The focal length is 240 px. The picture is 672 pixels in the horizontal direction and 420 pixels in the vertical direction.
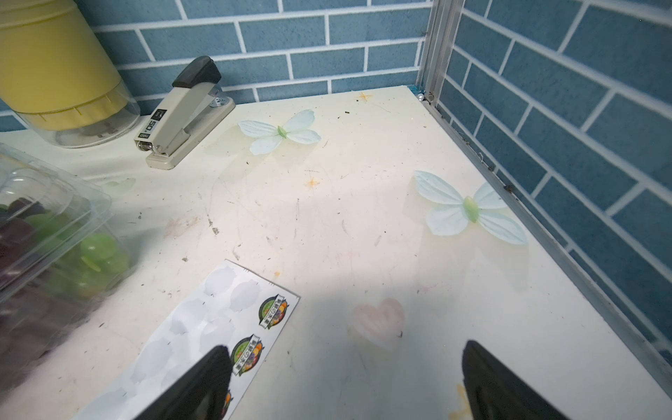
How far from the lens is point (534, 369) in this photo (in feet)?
0.496

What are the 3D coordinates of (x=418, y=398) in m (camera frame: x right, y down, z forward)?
(0.047, 0.101, 0.141)

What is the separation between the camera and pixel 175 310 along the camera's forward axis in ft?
0.574

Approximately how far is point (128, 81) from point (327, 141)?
1.043 ft

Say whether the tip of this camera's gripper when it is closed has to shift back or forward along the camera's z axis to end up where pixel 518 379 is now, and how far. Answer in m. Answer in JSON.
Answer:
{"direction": "back", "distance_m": 0.026}

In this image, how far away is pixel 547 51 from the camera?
255mm

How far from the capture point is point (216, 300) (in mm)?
180

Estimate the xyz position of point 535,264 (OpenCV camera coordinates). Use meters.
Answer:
(0.165, 0.037, 0.199)

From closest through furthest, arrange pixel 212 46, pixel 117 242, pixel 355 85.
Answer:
pixel 117 242, pixel 212 46, pixel 355 85

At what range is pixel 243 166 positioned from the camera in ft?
0.927

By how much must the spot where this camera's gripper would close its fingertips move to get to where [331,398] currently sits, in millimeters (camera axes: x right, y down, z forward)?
(-6, 51, 47)

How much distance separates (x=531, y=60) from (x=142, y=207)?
0.453 metres

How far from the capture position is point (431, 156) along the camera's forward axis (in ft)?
0.963

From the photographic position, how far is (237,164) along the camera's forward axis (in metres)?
0.284

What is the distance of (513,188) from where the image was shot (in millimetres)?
312

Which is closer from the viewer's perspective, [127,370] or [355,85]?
[127,370]

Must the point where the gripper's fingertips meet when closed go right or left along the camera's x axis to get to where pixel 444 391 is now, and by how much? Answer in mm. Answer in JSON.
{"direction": "right", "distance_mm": 63}

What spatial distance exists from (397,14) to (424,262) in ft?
1.102

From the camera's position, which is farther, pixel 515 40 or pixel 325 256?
pixel 515 40

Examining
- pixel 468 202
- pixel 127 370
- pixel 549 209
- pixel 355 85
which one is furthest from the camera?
pixel 355 85

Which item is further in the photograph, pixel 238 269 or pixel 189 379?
pixel 238 269

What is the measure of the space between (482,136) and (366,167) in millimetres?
204

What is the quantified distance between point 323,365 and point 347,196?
147mm

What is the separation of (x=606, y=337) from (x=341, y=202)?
0.220 meters

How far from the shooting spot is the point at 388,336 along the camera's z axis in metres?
0.163

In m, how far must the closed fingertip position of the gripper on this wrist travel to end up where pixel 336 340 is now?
0.072

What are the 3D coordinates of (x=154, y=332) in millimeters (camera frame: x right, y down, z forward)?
(-129, 75, 165)
